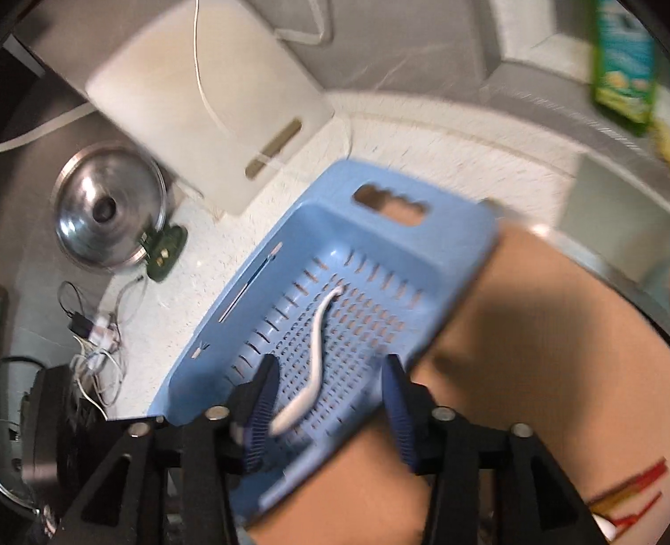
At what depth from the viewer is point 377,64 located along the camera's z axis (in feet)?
1.032

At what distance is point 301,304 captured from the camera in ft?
0.980

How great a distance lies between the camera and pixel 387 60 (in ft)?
0.970

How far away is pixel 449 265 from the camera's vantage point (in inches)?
6.97

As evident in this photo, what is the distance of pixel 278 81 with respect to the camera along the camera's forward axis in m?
0.376

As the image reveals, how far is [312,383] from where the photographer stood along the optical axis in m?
0.244

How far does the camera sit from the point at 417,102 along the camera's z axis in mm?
332

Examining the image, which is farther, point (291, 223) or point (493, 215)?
point (291, 223)

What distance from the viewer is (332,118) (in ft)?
1.539

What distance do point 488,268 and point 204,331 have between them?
11.24 inches

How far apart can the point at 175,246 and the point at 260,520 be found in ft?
1.666

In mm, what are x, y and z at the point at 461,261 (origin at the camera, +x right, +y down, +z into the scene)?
(87, -9, 175)

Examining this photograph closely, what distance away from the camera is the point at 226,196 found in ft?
1.371

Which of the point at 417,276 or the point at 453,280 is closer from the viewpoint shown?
the point at 453,280

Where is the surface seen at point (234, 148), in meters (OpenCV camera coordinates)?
(-0.160, -0.203, 0.389)

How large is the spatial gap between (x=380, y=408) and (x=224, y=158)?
408 mm

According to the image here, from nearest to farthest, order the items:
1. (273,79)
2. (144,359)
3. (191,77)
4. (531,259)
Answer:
(531,259), (191,77), (273,79), (144,359)

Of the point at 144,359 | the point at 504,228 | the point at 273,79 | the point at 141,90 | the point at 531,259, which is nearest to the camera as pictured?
the point at 531,259

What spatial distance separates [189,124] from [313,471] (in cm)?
46.7

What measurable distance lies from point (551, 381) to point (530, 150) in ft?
0.890

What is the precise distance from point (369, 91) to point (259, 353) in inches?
16.77

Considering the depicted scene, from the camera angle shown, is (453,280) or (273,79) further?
(273,79)

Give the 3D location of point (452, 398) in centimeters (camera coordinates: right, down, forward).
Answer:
(9.2, 9.7, 18.4)
